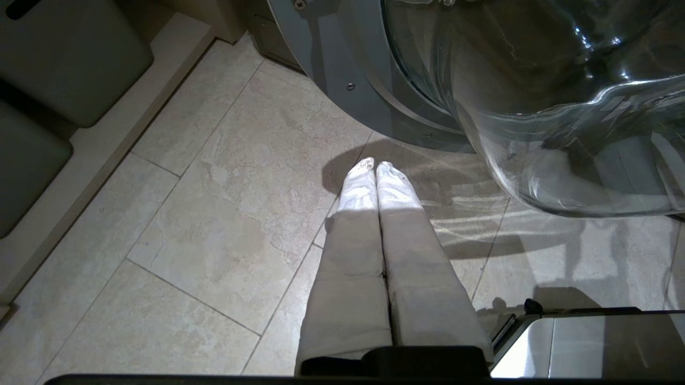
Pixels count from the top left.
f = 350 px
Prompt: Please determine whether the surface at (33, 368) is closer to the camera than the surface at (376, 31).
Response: no

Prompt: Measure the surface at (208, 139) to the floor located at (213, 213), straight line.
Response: 197 millimetres

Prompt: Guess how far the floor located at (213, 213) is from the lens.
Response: It's about 810 millimetres away.

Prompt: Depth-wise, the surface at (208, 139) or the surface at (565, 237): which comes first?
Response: It's the surface at (565, 237).

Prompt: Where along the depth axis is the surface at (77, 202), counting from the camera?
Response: Its depth is about 791 millimetres.

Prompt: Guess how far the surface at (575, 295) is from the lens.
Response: Close to 704 millimetres.

